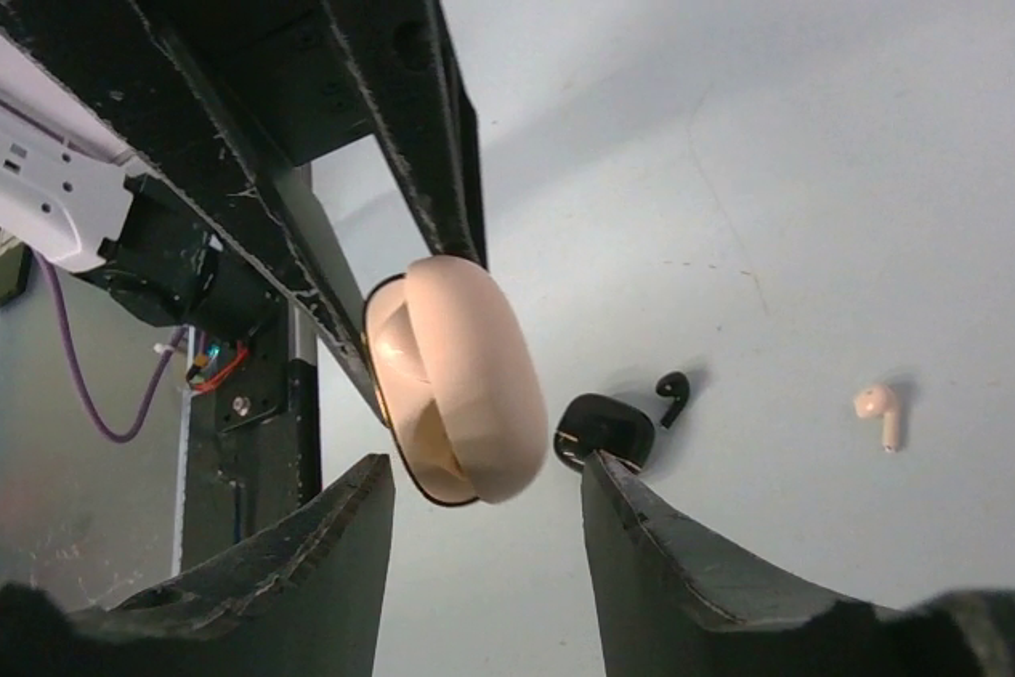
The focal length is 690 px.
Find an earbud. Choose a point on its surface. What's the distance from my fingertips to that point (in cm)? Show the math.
Where the fingertips would meet: at (487, 467), depth ≈ 14.9 cm
Earbud: at (877, 401), depth ≈ 32.1 cm
Ahead = object depth − fingertip depth = 32.1 − 14.9 = 17.2 cm
Right of the fingertips ≈ 18.2 cm
Down from the fingertips ≈ -1.1 cm
Total distance = √(ahead² + right² + down²) = √(17.2² + 18.2² + (-1.1)²) = 25.1 cm
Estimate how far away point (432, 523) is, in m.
0.431
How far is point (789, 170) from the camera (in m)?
0.392
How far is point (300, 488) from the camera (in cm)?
49.1
